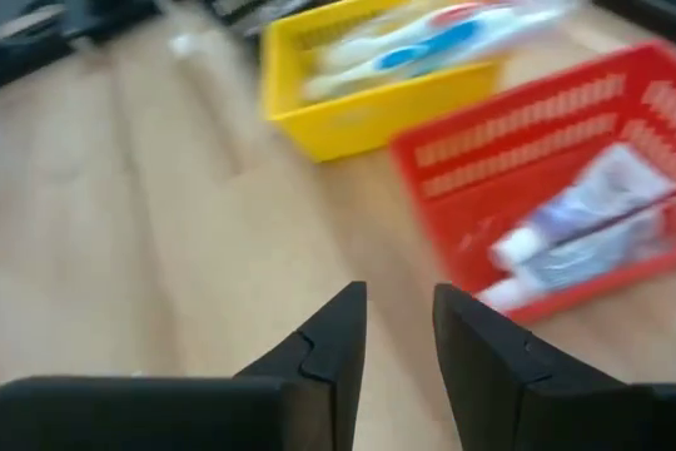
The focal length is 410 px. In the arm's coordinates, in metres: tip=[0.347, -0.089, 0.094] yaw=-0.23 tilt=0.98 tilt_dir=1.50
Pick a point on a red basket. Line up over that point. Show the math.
Red basket: pixel (487, 160)
Going straight down, the gripper lands at: (441, 389)
Gap right in the image ≈ 0.041 m
Gap up in the image ≈ 0.124 m
Image right, in the arm's axes = (cos(yaw), sin(yaw)) = (cos(-0.23), sin(-0.23)) = (0.974, -0.228)
Image up, in the arm's axes = (-sin(yaw), cos(yaw)) = (0.228, 0.974)
Move = gap right × image right + gap up × image up = 0.041 × (0.974, -0.228) + 0.124 × (0.228, 0.974) = (0.068, 0.111) m
Goal = tip + move = (0.347, -0.089) + (0.068, 0.111) = (0.415, 0.022) m
Length of the move = √(0.068² + 0.111²) = 0.130 m
Lined up to begin with (within 0.02 m)? 0.130 ≥ 0.02, so no
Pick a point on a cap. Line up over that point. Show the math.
Cap: pixel (520, 244)
Going straight down, the gripper lands at: (441, 389)
Gap right in the image ≈ 0.047 m
Gap up in the image ≈ 0.062 m
Image right, in the arm's axes = (cos(yaw), sin(yaw)) = (cos(-0.23), sin(-0.23)) = (0.974, -0.228)
Image up, in the arm's axes = (-sin(yaw), cos(yaw)) = (0.228, 0.974)
Move = gap right × image right + gap up × image up = 0.047 × (0.974, -0.228) + 0.062 × (0.228, 0.974) = (0.060, 0.050) m
Goal = tip + move = (0.347, -0.089) + (0.060, 0.050) = (0.407, -0.039) m
Length of the move = √(0.060² + 0.050²) = 0.078 m
Lined up to begin with (within 0.02 m)? 0.078 ≥ 0.02, so no
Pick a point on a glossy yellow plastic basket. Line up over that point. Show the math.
Glossy yellow plastic basket: pixel (339, 127)
Going straight down, the gripper lands at: (441, 389)
Gap right in the image ≈ -0.046 m
Gap up in the image ≈ 0.154 m
Image right, in the arm's axes = (cos(yaw), sin(yaw)) = (cos(-0.23), sin(-0.23)) = (0.974, -0.228)
Image up, in the arm's axes = (-sin(yaw), cos(yaw)) = (0.228, 0.974)
Move = gap right × image right + gap up × image up = -0.046 × (0.974, -0.228) + 0.154 × (0.228, 0.974) = (-0.010, 0.160) m
Goal = tip + move = (0.347, -0.089) + (-0.010, 0.160) = (0.337, 0.071) m
Length of the move = √((-0.010)² + 0.160²) = 0.160 m
Lined up to begin with (within 0.02 m)? 0.160 ≥ 0.02, so no
